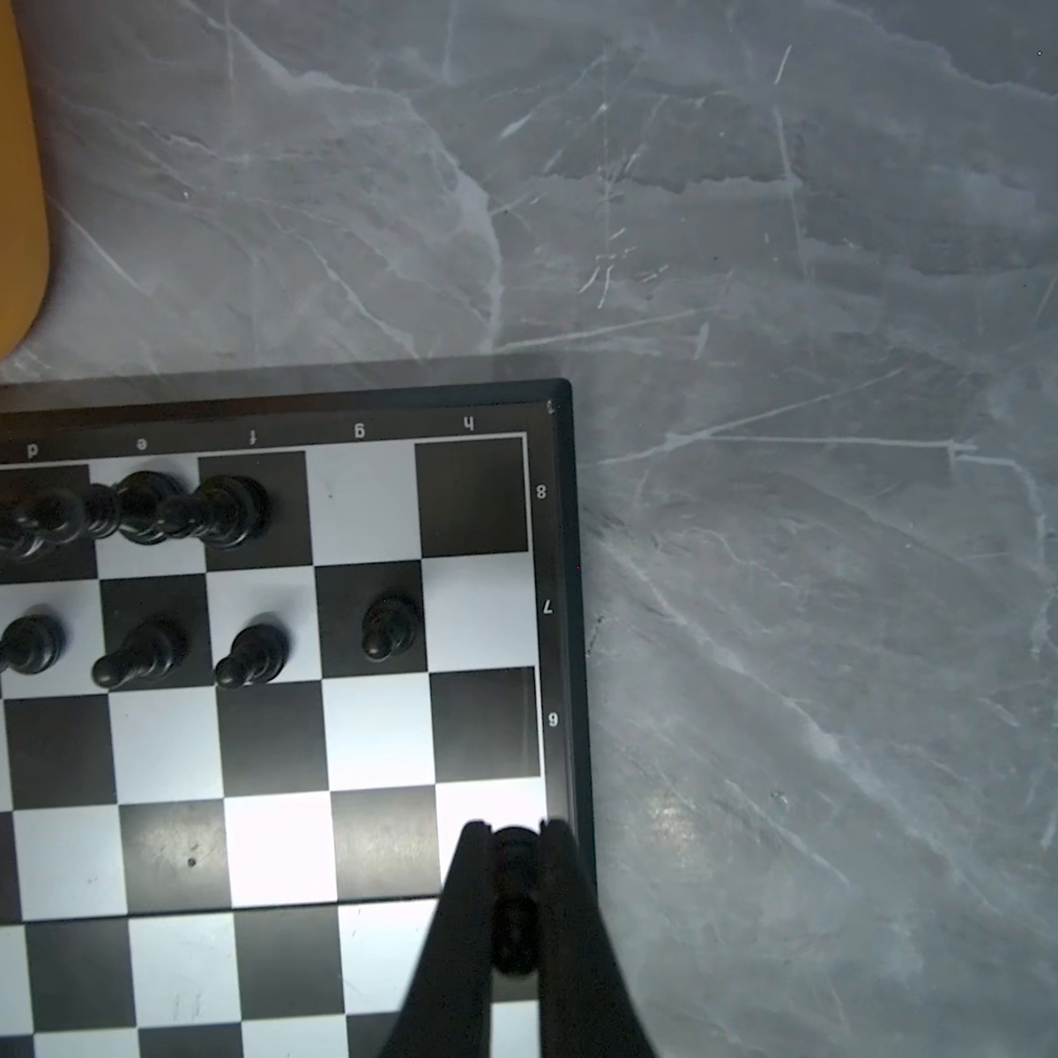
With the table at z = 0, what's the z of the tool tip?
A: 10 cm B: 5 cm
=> A
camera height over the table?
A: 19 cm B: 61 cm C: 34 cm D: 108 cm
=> A
